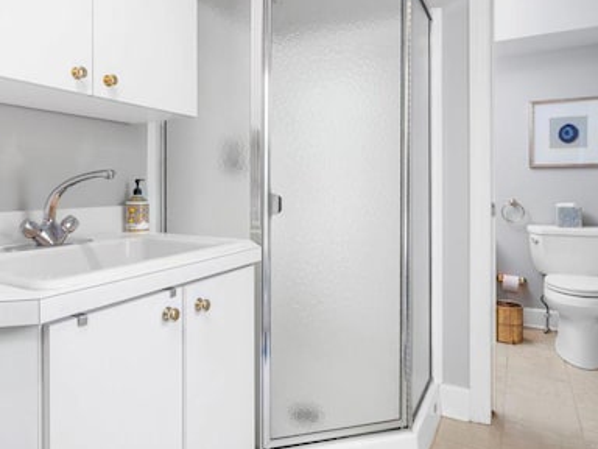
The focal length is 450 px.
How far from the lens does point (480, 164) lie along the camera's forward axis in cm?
211

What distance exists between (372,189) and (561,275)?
7.20ft

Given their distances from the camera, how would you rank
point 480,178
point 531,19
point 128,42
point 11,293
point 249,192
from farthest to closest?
point 531,19, point 480,178, point 249,192, point 128,42, point 11,293

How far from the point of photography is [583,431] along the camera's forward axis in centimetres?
216

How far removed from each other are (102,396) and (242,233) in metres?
0.82

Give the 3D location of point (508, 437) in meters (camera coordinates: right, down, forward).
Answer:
(0.91, 0.92, 2.09)

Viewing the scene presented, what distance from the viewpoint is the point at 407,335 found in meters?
1.84

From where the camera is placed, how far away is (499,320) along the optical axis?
11.0ft

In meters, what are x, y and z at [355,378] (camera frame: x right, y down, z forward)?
(0.21, 0.58, 1.77)

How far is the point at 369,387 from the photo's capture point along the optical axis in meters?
1.78

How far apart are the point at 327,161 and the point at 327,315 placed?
584 mm

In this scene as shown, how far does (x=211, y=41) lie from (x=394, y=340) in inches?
53.8

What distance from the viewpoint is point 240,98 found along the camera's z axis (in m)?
1.60

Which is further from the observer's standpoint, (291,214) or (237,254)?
(291,214)

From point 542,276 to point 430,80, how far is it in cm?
223

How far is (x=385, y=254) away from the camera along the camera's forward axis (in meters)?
1.79

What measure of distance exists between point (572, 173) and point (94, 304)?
3.75 metres

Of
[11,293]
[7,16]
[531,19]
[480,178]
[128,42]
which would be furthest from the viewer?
[531,19]

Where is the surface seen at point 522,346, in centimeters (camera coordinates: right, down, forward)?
(153, 83, 326)

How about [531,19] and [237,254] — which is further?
[531,19]

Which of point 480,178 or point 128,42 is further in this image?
point 480,178

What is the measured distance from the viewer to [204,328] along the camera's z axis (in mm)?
1161

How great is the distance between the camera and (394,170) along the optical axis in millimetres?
1776
